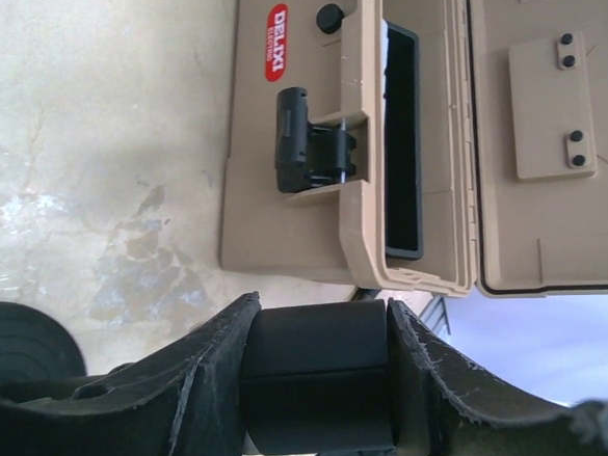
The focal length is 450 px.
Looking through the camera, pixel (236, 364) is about 4.4 inches away.
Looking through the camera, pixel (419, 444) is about 3.2 inches away.
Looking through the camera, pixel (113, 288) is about 13.4 inches away.
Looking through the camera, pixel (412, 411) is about 3.5 inches away.
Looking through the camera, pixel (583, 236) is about 18.4 inches away.
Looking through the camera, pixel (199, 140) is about 16.5 inches away.
